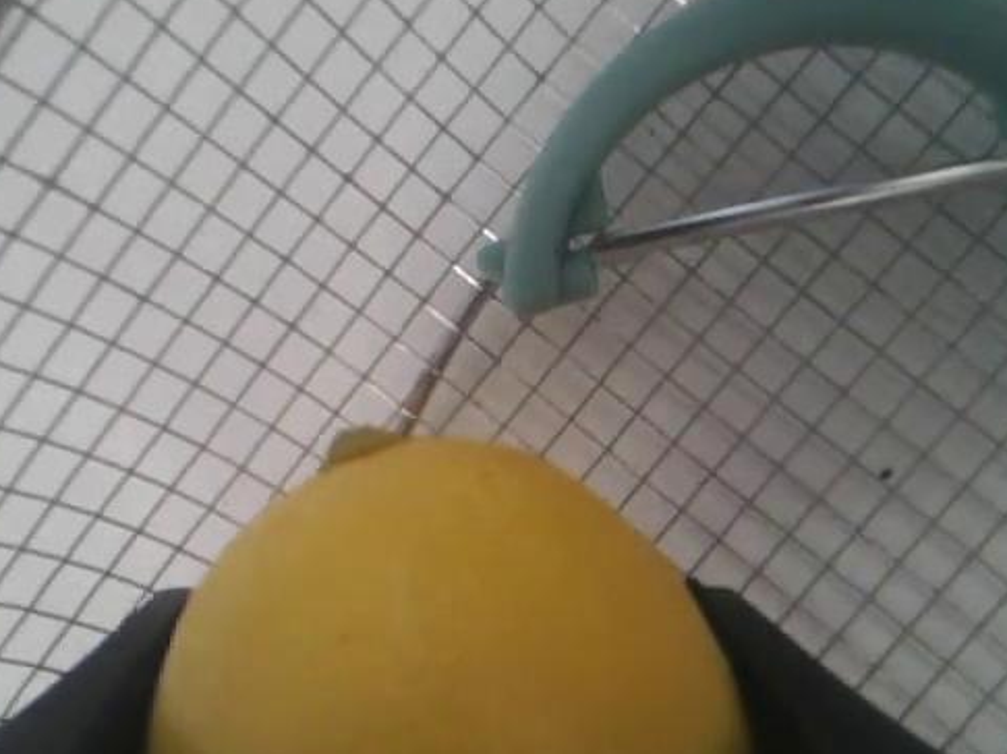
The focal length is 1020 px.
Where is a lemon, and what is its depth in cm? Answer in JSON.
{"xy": [446, 705], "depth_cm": 7.9}
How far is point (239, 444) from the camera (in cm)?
14.3
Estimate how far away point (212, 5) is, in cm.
14.9
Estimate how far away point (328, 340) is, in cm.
14.4
